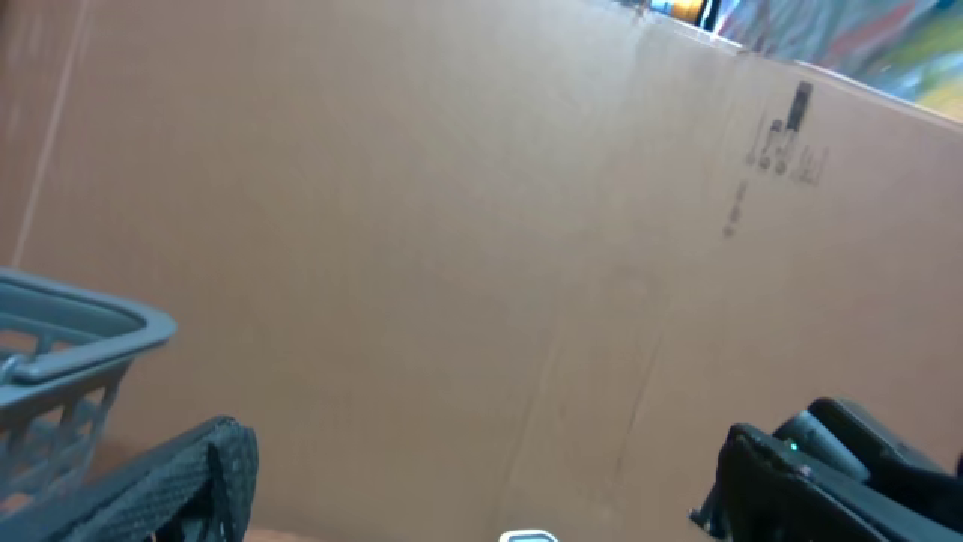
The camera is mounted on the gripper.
- fingertip plane to the basket seen at 75,331: 236 mm
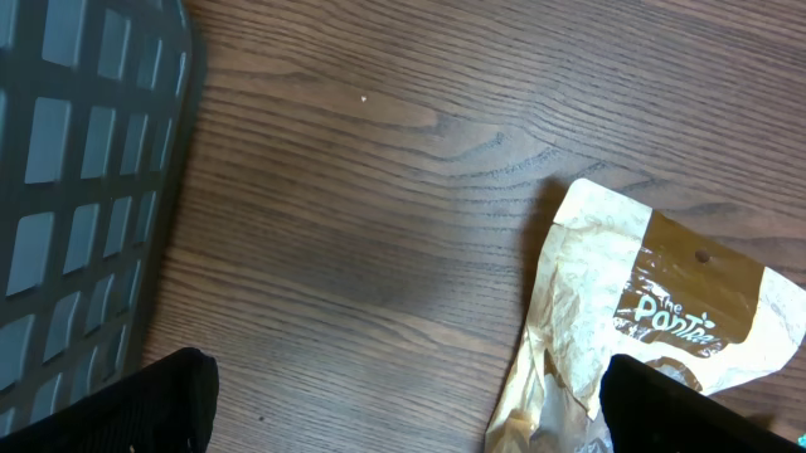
- fingertip plane to the grey basket seen at 98,63: 75 mm
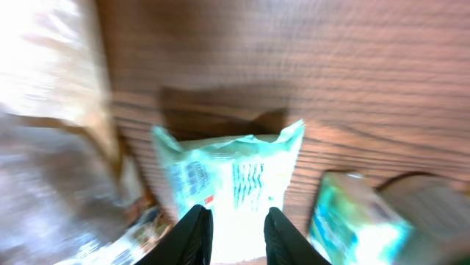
- fingertip plane to the pale green packet seen at 229,172: 33 mm
